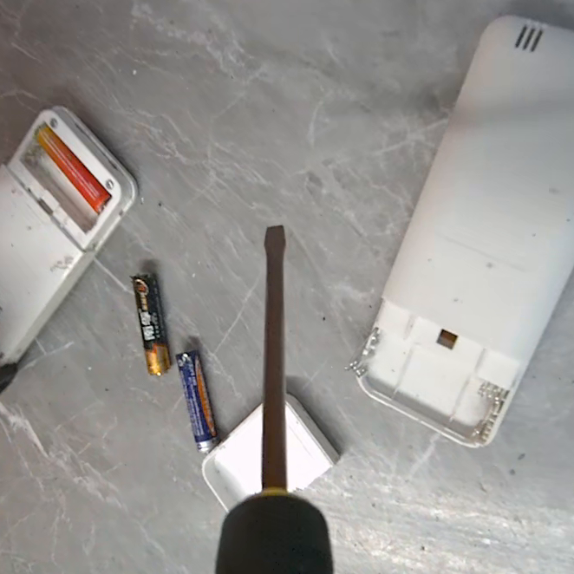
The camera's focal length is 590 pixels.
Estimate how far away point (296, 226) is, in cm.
23.8
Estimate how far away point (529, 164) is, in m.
0.183
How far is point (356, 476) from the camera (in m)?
0.240
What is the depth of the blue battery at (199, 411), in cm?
24.5
